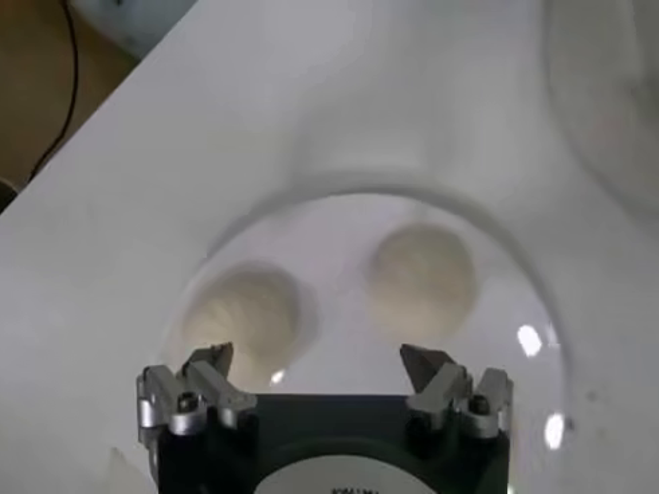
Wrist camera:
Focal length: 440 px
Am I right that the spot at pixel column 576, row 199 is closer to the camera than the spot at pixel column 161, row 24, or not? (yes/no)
Yes

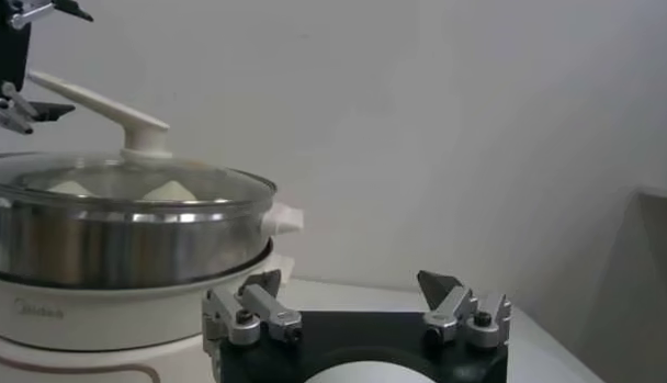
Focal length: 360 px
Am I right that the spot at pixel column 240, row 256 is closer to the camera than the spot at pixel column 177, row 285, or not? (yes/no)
No

